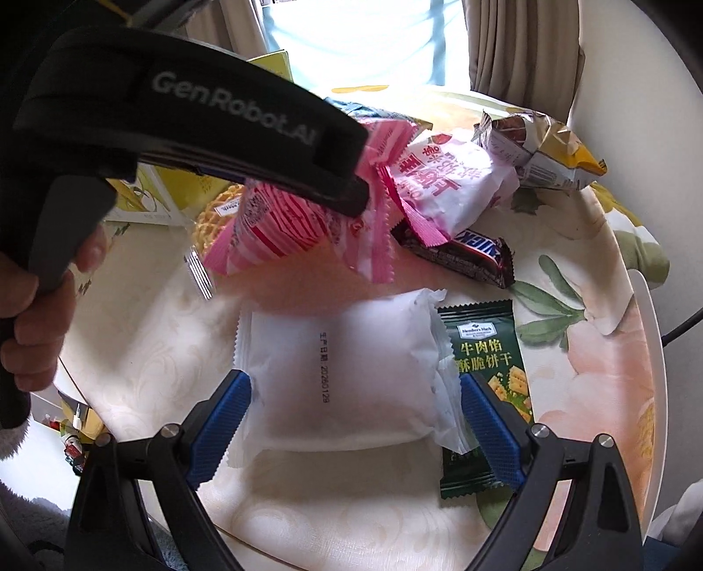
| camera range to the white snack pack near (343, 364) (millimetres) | 110 |
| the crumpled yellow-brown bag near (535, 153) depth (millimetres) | 146 |
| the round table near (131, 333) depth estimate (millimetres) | 166 |
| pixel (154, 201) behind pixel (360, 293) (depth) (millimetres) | 28 |
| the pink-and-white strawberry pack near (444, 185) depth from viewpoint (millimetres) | 155 |
